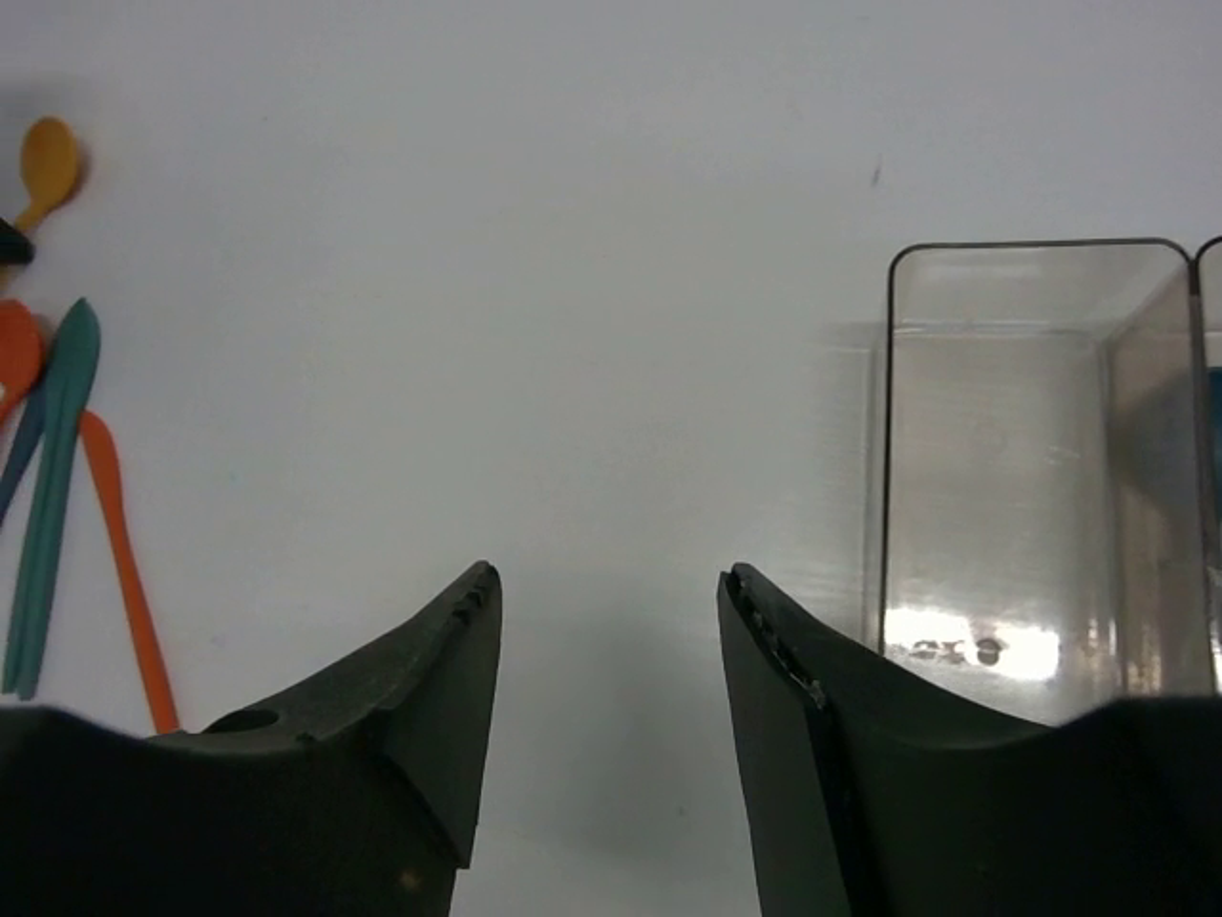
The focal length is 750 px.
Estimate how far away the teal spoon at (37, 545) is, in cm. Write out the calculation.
Real size ≈ 18.4 cm
Opposite edges: (11, 690), (82, 299)
Size in pixels = √((82 - 11)² + (690 - 299)²) = 397 px
Distance = focal length × real size / size in pixels = 750 × 18.4 / 397 = 34.8 cm
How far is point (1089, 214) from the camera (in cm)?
26.4
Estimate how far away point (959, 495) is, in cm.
25.1
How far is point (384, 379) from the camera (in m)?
0.315
